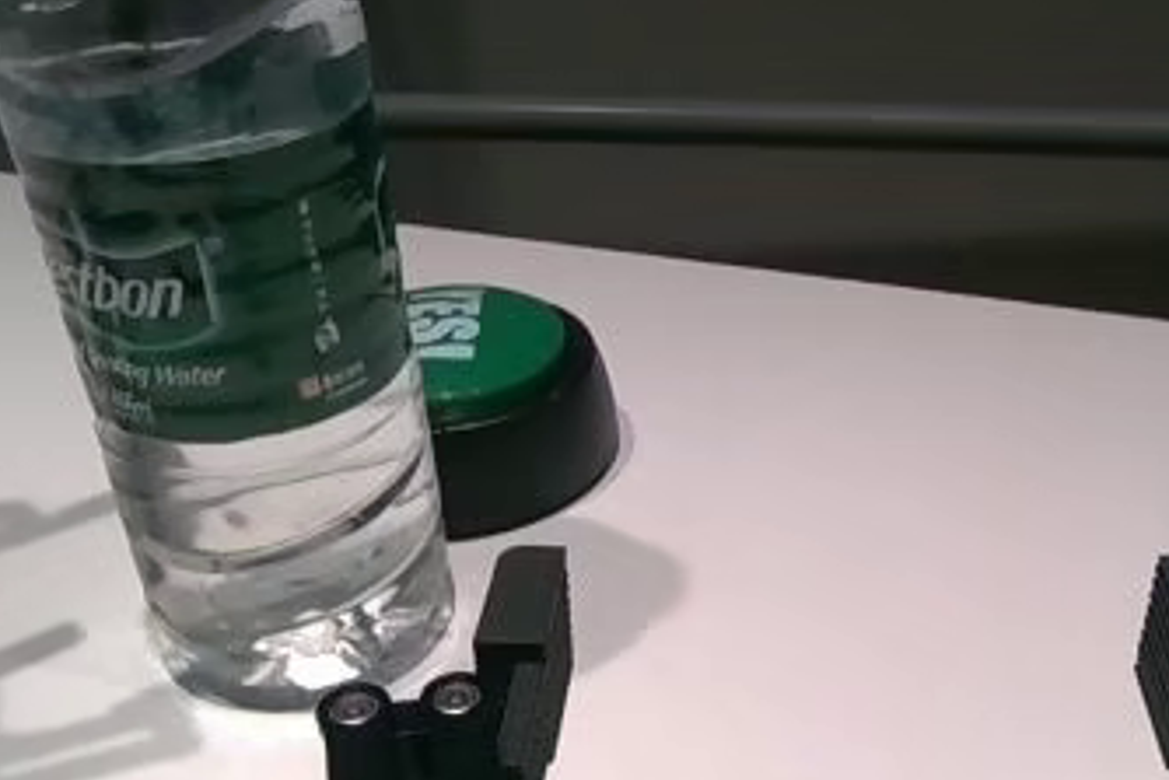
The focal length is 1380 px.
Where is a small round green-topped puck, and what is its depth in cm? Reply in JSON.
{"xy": [523, 407], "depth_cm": 33.2}
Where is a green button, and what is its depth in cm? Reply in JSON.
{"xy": [491, 344], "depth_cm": 33.9}
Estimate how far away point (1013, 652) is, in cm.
29.6
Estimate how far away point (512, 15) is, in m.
0.874
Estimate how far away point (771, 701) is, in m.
0.283
